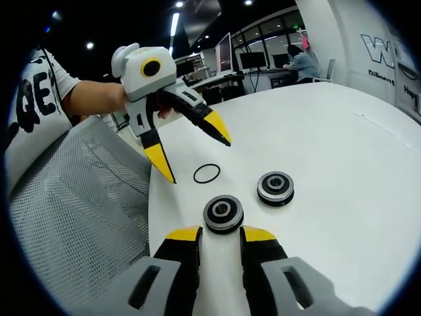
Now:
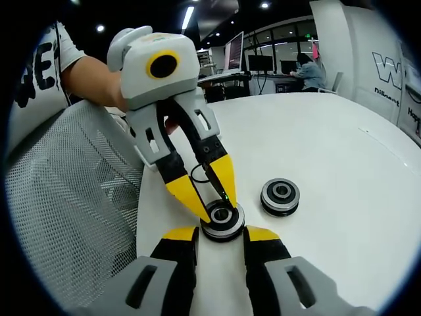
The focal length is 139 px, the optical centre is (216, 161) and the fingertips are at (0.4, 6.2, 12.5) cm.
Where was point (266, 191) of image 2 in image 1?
[261, 185]
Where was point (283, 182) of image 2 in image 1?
[277, 175]
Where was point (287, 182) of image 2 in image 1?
[281, 174]
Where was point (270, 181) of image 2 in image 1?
[264, 175]
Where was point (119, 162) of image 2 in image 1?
[126, 173]
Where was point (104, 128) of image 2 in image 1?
[108, 142]
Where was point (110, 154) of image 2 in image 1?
[117, 166]
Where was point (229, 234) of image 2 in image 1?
[229, 225]
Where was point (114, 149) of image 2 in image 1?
[120, 161]
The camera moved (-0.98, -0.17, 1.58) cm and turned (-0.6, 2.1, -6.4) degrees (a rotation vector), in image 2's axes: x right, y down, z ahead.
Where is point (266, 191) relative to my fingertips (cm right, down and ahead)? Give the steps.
In image 1: (261, 185)
Lens distortion: too large to triangulate
Depth by eye ≈ 13.4 cm
Right of the camera ≈ 5.1 cm
Down from the camera ≈ 3.1 cm
From the fingertips = (right, down, depth) - fingertips = (5.1, 3.1, 13.4) - (0.4, 6.2, 12.5) = (4.7, -3.1, 0.9) cm
Is that point where the fingertips would close? no
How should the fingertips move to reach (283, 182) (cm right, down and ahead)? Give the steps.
In image 1: (277, 175)
Lens distortion: too large to triangulate
Depth by eye ≈ 13.7 cm
Right of the camera ≈ 7.2 cm
Down from the camera ≈ 2.3 cm
From the fingertips = (right, down, depth) - fingertips = (7.2, 2.3, 13.7) - (0.4, 6.2, 12.5) = (6.8, -3.9, 1.2) cm
Is that point where the fingertips would close? no
